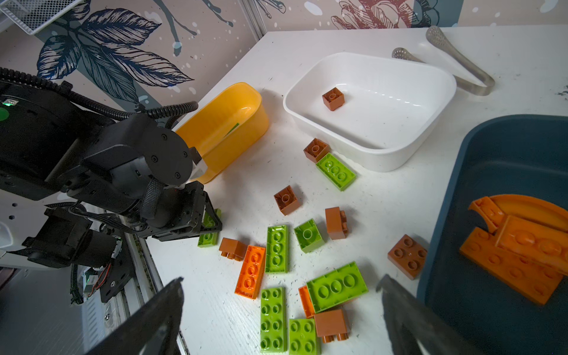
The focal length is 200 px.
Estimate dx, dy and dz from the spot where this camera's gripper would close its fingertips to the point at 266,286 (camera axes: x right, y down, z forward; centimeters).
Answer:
(-2.3, 10.0, 18.9)

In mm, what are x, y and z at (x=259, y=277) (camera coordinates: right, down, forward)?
(-34, 138, 284)

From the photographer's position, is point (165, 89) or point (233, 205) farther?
point (165, 89)

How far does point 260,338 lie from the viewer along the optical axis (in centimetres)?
24.4

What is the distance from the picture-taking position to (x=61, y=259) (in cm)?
34.9

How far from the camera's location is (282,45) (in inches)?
25.76

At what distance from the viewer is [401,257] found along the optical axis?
221 mm

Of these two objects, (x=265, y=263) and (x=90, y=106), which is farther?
(x=265, y=263)

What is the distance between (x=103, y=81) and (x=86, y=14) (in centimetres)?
14.6

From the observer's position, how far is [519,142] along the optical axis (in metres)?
0.219

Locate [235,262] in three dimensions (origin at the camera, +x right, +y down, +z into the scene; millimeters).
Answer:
(-76, 134, 322)

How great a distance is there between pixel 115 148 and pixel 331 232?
9.38 inches

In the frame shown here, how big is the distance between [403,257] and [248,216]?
0.784ft

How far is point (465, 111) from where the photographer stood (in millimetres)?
299

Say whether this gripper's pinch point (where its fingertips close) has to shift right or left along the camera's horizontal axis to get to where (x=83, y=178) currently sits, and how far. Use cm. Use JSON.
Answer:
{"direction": "left", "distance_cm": 18.2}

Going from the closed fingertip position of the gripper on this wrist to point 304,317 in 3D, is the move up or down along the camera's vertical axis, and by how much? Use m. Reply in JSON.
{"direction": "down", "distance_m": 0.116}

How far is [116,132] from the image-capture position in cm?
17.7

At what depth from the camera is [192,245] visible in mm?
375

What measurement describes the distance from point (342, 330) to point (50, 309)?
0.631 meters

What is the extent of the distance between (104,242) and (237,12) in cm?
78.0

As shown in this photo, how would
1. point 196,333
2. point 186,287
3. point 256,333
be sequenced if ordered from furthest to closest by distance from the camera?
point 186,287, point 196,333, point 256,333

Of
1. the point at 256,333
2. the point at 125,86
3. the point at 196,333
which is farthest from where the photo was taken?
the point at 125,86

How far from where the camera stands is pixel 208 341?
278mm

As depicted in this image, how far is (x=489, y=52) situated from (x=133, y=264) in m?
0.749

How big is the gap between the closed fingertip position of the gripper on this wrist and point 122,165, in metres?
0.178

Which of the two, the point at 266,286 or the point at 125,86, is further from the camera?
the point at 125,86

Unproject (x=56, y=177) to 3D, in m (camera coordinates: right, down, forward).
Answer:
(-0.202, 0.004, 0.177)
